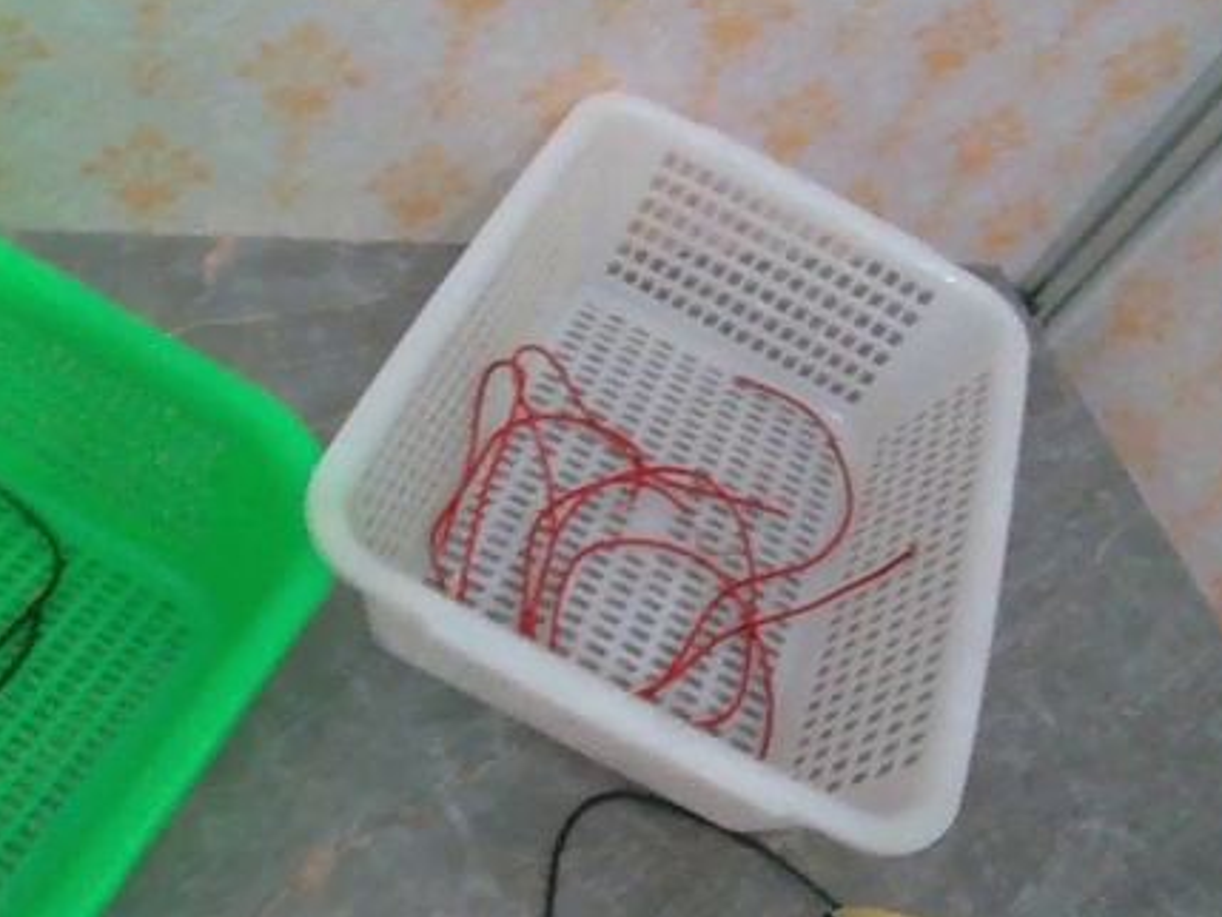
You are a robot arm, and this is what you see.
With the gripper opened to 15cm, will the white basket at (653, 249) fit between the fingers?
=> No.
